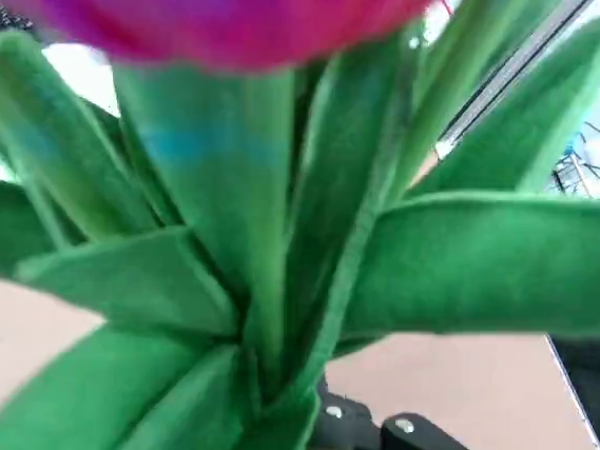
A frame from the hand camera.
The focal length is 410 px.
(1) Okay, the surface at (528, 362) versus the surface at (32, 356): which one's closer to the camera?
A: the surface at (528, 362)
B: the surface at (32, 356)
Solution: B
(2) From this vantage point, how far off is the surface at (547, 397)?
A: 69.4 cm
B: 43.8 cm
Solution: A
(3) Where along the depth axis is the surface at (458, 404), counting from the camera?
A: 137.3 cm
B: 67.2 cm
Solution: B
